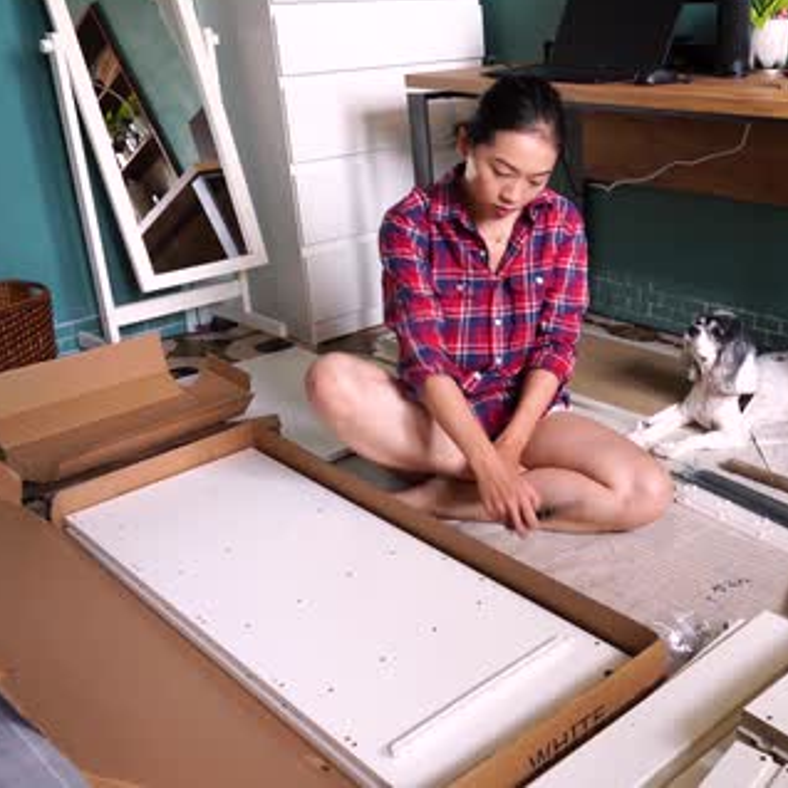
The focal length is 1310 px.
### Measure longest side of the woman sitting cross-legged.
a. 0.33 m b. 1.52 m c. 3.27 m d. 0.71 m
d.

### How far back from the lens is the power cord at pixel (675,164)?
a. 0.76 m b. 1.87 m c. 2.93 m d. 1.19 m
c.

### How far apart are the power cord at pixel (675,164) and the woman sitting cross-legged at pixel (491,340) in real space, point to point?
a. 1.77 m b. 0.91 m
b.

